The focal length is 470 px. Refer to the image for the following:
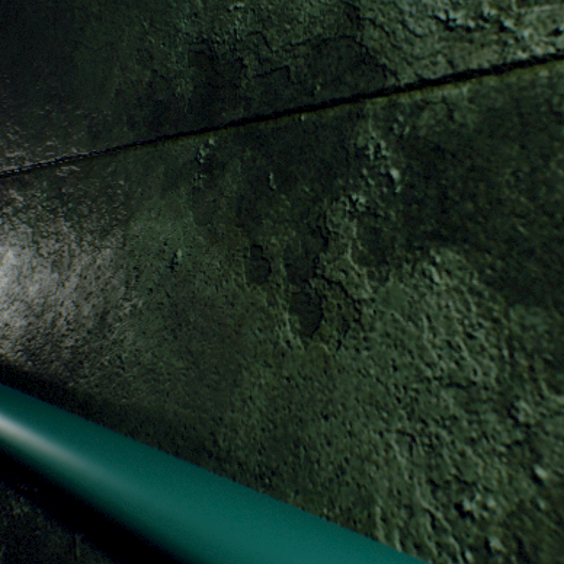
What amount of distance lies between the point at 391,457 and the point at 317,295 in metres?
0.24

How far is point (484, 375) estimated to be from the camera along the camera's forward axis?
21.1 inches

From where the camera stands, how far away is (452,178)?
0.58 metres

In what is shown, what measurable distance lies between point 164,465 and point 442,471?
0.38 meters

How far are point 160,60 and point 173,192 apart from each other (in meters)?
0.31

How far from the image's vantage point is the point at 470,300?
0.55 metres

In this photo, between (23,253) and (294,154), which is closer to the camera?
(294,154)

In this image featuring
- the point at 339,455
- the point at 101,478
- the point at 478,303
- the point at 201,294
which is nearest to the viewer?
the point at 478,303

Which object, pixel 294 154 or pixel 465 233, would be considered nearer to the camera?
pixel 465 233

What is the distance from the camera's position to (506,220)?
0.53 m

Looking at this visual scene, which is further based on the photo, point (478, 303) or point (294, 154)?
point (294, 154)

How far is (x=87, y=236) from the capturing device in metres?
1.18

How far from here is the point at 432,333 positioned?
581mm

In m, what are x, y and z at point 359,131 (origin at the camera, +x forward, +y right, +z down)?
(0.67, 0.12, -0.23)

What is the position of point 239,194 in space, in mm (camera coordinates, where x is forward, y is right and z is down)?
(843, -75, -163)

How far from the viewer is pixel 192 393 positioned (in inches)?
33.6

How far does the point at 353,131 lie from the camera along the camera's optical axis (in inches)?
26.8

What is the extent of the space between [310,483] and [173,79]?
32.2 inches

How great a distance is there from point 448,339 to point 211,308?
0.43 meters

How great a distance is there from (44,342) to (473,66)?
1.13 meters

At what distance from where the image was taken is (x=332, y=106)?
2.33 feet

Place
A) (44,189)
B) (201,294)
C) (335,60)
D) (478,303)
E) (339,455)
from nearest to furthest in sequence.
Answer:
1. (478,303)
2. (339,455)
3. (335,60)
4. (201,294)
5. (44,189)

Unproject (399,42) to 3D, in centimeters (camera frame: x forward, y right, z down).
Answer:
(63, 17, -35)
